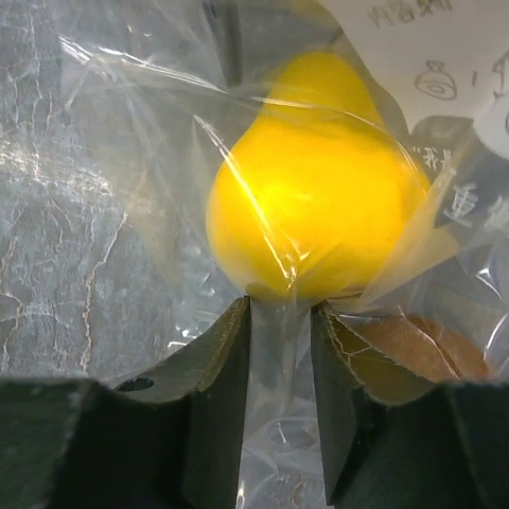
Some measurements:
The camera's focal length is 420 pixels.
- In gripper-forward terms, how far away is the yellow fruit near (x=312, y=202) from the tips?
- 1.2 cm
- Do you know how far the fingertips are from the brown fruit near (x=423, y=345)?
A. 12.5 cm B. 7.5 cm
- B. 7.5 cm
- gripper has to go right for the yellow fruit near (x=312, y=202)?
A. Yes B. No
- A. Yes
